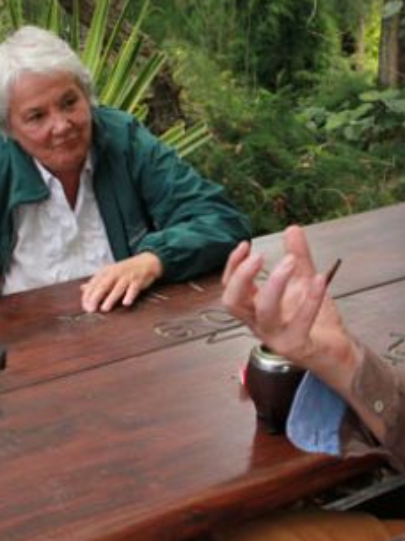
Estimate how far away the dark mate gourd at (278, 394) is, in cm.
158.7
